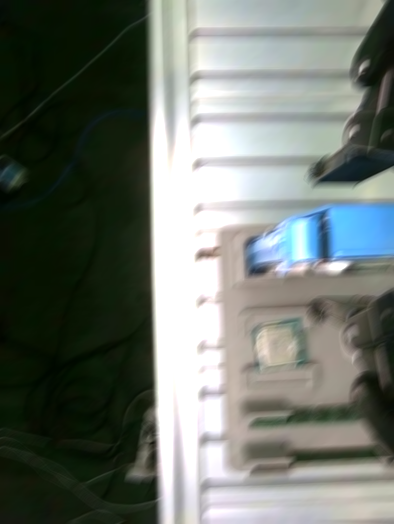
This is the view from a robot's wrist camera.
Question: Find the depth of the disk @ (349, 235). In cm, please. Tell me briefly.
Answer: Around 12.5 cm.

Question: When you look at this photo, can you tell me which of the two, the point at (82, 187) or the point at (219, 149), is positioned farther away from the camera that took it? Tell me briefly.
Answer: Probably the point at (82, 187).

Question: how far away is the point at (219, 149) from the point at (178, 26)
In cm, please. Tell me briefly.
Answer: approx 11.8 cm

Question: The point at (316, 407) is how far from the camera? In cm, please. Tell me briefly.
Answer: 27.1 cm, roughly.

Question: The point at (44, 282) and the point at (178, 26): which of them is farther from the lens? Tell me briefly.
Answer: The point at (44, 282) is farther.

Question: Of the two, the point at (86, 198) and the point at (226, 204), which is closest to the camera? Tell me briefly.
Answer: The nearer one is the point at (226, 204).

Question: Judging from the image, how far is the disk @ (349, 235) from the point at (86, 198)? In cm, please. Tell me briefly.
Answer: My estimate is 111.0 cm.

